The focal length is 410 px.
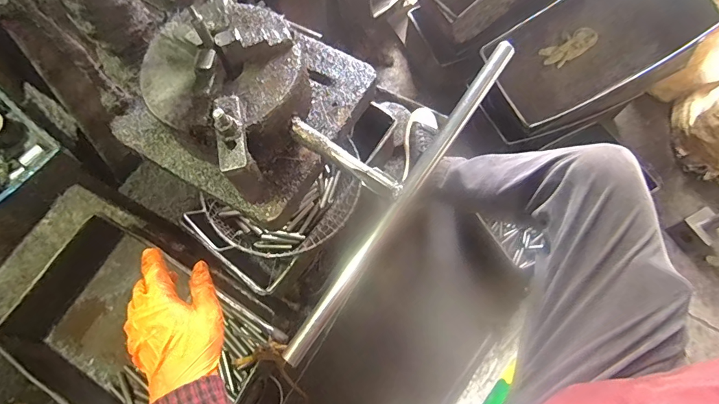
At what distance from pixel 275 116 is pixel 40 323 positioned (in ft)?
2.385

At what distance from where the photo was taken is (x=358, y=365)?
131.3 cm

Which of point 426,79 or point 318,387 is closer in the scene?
point 318,387

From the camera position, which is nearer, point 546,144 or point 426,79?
point 546,144

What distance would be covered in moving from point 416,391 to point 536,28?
1.291 meters

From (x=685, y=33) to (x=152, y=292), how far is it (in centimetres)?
167.8

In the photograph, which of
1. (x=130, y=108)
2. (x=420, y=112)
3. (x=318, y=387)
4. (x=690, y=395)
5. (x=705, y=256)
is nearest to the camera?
(x=690, y=395)

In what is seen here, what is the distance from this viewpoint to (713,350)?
1.350 metres

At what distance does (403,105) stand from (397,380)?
863 millimetres

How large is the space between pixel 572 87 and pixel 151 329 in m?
1.588

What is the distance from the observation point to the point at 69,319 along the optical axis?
847 mm

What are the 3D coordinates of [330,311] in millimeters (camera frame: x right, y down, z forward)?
(-32, 120, 447)

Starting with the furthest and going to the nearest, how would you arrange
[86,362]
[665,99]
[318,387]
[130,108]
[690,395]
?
1. [665,99]
2. [318,387]
3. [86,362]
4. [130,108]
5. [690,395]

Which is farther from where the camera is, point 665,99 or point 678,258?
point 665,99

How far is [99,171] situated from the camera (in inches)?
44.18

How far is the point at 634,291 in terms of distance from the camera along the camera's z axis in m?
0.530

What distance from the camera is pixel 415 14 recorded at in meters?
1.609

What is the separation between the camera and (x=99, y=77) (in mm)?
511

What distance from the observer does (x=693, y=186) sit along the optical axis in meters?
1.575

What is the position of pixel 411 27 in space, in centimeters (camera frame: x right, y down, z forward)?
(21.8, -74.1, 170.3)

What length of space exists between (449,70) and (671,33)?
725 millimetres

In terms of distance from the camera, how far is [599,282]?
21.57 inches

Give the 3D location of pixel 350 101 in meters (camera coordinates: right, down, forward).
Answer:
(-0.013, -0.137, 0.549)
